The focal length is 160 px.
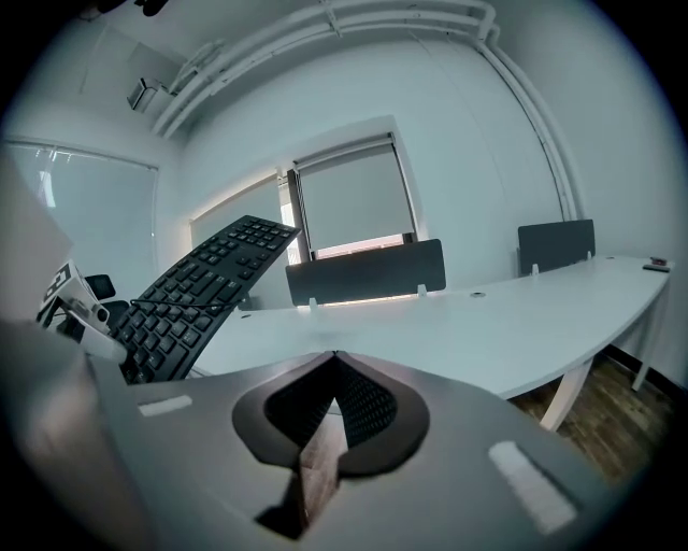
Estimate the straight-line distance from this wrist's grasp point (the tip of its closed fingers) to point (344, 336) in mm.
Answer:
392

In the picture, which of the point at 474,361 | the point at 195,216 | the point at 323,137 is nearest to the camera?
the point at 474,361

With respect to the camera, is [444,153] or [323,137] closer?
[444,153]

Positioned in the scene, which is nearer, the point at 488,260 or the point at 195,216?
the point at 488,260

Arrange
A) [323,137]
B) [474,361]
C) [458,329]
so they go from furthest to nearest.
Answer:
[323,137], [458,329], [474,361]

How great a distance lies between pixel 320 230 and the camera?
105.5 centimetres

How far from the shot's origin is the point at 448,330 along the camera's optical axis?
1.202 ft

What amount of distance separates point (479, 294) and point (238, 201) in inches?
66.07

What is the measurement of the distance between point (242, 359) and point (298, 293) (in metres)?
0.488

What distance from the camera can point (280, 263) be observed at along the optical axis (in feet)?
3.543

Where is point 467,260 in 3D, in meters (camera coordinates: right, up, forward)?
(0.615, 0.056, 0.685)

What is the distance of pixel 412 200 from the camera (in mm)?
871

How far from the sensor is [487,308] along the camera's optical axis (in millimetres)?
410

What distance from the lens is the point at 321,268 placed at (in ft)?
2.625

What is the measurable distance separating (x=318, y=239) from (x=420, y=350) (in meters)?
0.906

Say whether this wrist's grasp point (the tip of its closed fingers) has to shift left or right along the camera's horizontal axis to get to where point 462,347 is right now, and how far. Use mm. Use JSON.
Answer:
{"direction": "right", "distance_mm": 269}

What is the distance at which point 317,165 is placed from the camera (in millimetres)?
1009

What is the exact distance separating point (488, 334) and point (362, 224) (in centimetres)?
85.1

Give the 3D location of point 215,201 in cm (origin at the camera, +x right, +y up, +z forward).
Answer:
(-115.1, 63.8, 117.7)

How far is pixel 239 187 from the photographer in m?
1.108

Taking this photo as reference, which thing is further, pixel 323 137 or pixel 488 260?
pixel 323 137

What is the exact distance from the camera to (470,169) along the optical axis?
626 millimetres

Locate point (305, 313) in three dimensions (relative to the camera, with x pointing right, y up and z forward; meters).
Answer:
(-0.179, -0.201, 0.761)

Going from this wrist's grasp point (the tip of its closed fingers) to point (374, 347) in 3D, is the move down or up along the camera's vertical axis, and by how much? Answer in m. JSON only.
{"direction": "down", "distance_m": 0.136}

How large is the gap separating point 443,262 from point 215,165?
5.954 feet

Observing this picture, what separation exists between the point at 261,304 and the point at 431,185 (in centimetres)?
134.0

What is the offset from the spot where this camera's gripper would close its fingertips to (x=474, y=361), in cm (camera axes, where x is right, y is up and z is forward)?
(26.0, -11.7, 13.0)
